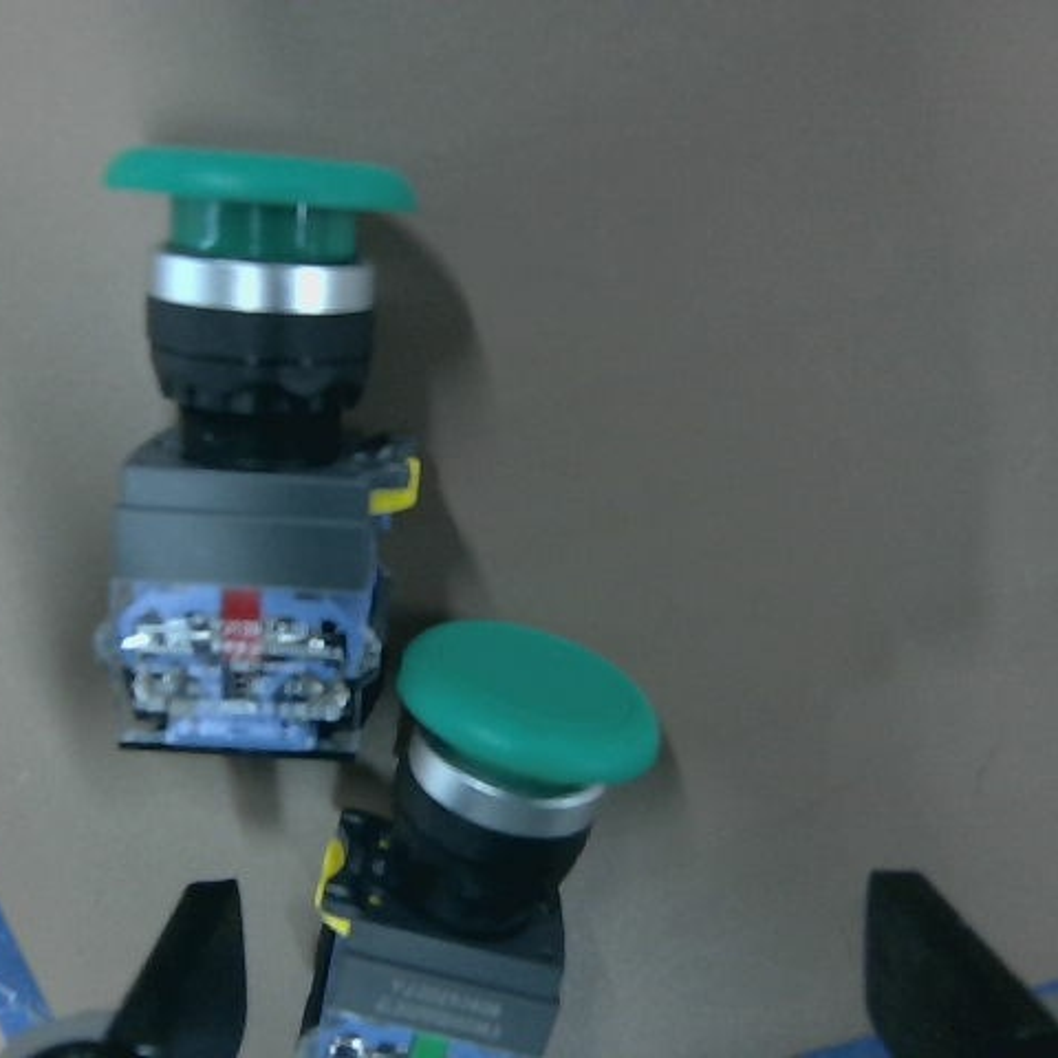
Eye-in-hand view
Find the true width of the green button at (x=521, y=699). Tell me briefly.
Somewhere near 1.5 inches.
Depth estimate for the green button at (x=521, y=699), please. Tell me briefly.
5.5 inches, roughly.
